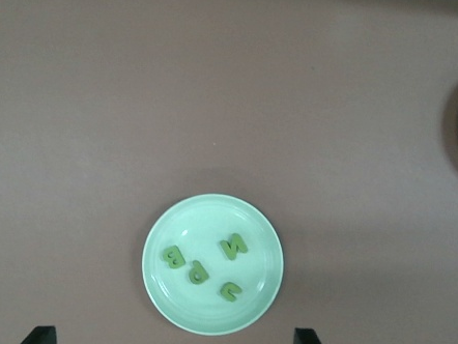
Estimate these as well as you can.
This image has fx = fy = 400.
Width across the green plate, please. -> 200 millimetres
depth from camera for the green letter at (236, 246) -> 589 millimetres
